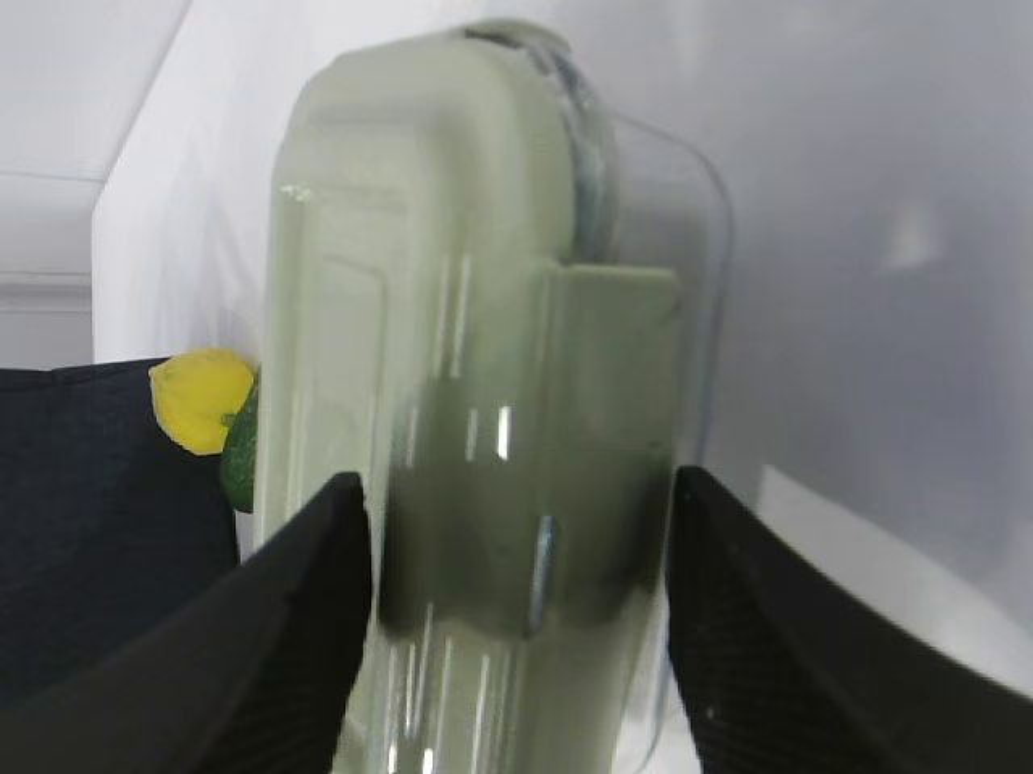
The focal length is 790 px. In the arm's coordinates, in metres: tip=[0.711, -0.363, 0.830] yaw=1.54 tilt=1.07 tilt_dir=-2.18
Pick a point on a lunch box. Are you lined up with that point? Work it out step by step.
Lunch box: at (483, 403)
Spot straight below the gripper: (512, 524)
Error right in the image ≈ 0.014 m (as if seen from straight overhead; perspective puts the point's pixel left of the landing spot)
Error up in the image ≈ 0.017 m
Image right, in the arm's axes = (cos(yaw), sin(yaw)) = (cos(1.54), sin(1.54)) = (0.031, 1.000)
Image up, in the arm's axes = (-sin(yaw), cos(yaw)) = (-1.000, 0.031)
Move = error right × image right + error up × image up = 0.014 × (0.031, 1.000) + 0.017 × (-1.000, 0.031) = (-0.017, 0.015) m
New position = tip + move = (0.711, -0.363) + (-0.017, 0.015) = (0.694, -0.348) m
Distance to move = √((-0.017)² + 0.015²) = 0.023 m
Lined up (within 0.02 m)? 0.023 ≥ 0.02, so no
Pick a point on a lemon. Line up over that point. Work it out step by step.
Lemon: at (200, 400)
Spot straight below the gripper: (512, 524)
Error right in the image ≈ -0.279 m
Error up in the image ≈ 0.024 m
Image right, in the arm's axes = (cos(yaw), sin(yaw)) = (cos(1.54), sin(1.54)) = (0.031, 1.000)
Image up, in the arm's axes = (-sin(yaw), cos(yaw)) = (-1.000, 0.031)
Move = error right × image right + error up × image up = -0.279 × (0.031, 1.000) + 0.024 × (-1.000, 0.031) = (-0.033, -0.278) m
New position = tip + move = (0.711, -0.363) + (-0.033, -0.278) = (0.678, -0.641) m
Distance to move = √((-0.033)² + (-0.278)²) = 0.280 m
Lined up to begin with (within 0.02 m)? 0.280 ≥ 0.02, so no
